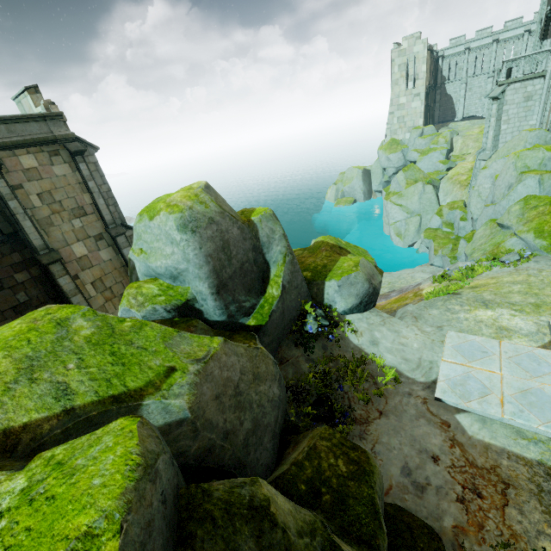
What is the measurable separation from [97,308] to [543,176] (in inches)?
992

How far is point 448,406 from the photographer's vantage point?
595cm

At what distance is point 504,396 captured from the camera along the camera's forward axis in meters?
5.73

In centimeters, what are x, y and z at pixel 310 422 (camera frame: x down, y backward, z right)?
(314, -590, 75)

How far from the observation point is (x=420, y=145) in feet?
137

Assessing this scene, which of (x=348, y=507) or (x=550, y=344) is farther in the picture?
(x=550, y=344)

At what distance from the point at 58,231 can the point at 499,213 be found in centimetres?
2450

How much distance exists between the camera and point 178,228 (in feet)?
17.9

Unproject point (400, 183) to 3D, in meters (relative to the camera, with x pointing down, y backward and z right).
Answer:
(-10.20, -30.64, 13.93)

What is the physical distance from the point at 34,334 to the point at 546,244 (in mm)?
16622

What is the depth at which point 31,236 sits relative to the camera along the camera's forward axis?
13.7m

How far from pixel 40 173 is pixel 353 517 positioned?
18.4 m

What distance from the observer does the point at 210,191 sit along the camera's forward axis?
6.21m

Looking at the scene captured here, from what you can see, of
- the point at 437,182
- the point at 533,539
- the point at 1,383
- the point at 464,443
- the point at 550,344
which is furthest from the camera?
the point at 437,182

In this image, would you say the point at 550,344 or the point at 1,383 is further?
the point at 550,344

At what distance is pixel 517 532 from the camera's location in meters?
4.11

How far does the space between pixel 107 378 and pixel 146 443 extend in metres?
1.46

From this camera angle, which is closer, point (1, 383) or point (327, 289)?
point (1, 383)

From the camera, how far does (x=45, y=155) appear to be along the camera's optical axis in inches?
547

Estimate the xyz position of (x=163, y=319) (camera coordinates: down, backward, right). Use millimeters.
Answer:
(871, -5414, -2208)

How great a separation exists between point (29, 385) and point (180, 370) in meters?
1.51

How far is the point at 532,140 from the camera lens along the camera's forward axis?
17.2 metres

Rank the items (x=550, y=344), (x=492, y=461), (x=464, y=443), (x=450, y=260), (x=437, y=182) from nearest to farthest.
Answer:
(x=492, y=461), (x=464, y=443), (x=550, y=344), (x=450, y=260), (x=437, y=182)
